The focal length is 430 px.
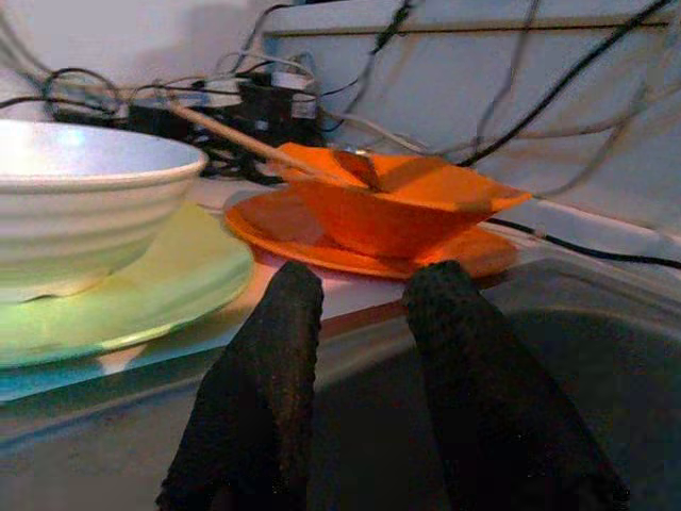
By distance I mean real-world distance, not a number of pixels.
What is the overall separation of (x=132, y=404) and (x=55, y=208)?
74 mm

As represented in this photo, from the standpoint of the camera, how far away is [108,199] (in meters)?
0.16

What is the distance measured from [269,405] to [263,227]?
0.28 m

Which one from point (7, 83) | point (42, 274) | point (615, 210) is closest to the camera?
point (42, 274)

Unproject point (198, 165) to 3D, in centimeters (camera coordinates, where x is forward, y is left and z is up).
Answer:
(19.9, 6.7, 3.9)

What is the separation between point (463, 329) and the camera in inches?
2.96

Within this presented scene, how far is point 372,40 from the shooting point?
591mm

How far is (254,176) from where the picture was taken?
51.7 cm

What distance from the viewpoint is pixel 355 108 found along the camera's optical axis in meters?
0.64

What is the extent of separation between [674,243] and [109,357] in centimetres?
42.7

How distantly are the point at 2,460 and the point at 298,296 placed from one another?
0.355 ft

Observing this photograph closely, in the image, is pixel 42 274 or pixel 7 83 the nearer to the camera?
pixel 42 274

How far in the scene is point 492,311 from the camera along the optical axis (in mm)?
81

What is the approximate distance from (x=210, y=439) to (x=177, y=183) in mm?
149

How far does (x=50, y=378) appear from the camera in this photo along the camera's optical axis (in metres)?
0.15

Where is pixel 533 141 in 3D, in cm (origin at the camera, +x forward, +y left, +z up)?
(43.1, -19.4, 11.0)

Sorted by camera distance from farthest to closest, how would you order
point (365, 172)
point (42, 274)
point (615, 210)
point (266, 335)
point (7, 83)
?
point (7, 83), point (615, 210), point (365, 172), point (42, 274), point (266, 335)

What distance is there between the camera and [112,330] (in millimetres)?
172

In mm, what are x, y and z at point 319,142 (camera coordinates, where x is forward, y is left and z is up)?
(677, 34, 170)

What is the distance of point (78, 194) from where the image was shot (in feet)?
0.49

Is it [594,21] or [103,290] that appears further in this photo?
[594,21]

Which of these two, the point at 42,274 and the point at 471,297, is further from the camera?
the point at 42,274

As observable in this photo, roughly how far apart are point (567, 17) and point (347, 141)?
1.131 ft
